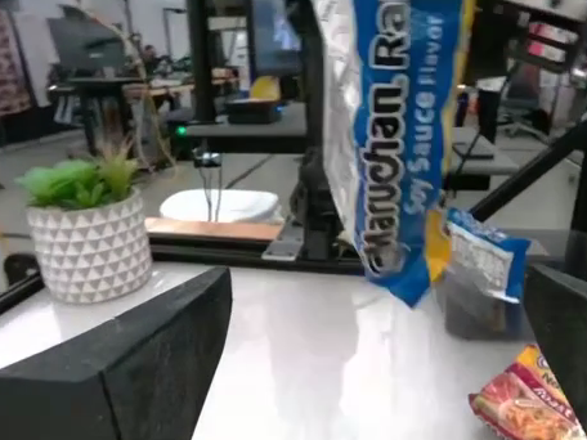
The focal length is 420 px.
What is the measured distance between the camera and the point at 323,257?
2.009 ft

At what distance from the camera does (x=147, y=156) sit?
4.484 metres

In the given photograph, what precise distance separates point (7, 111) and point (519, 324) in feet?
20.712

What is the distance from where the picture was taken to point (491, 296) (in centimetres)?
41.7

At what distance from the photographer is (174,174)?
428.6 centimetres

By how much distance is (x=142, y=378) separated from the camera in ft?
0.233

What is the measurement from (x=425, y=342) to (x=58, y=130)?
6.131 meters

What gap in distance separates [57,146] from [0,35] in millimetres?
1369

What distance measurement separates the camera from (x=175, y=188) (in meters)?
3.834

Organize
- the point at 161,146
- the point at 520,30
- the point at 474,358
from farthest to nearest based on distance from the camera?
the point at 161,146 → the point at 474,358 → the point at 520,30

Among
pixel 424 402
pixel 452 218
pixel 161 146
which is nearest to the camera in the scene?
pixel 424 402

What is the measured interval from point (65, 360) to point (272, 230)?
66.6cm

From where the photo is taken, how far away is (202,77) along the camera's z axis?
1.025m

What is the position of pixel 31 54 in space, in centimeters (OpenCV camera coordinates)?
(-308.9, -196.8, 529.1)

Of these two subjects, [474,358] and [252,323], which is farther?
[252,323]

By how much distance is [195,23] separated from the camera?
0.985 meters

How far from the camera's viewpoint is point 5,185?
420.0cm

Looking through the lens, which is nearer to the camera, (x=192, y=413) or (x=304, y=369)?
(x=192, y=413)

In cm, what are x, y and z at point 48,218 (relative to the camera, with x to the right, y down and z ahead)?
(-28.7, -0.2, 52.5)

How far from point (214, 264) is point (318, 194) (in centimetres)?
20.0

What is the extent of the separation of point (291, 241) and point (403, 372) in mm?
311

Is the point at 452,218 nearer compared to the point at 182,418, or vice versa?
the point at 182,418

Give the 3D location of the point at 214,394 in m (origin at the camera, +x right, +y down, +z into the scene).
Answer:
(-0.073, 0.163, 0.398)
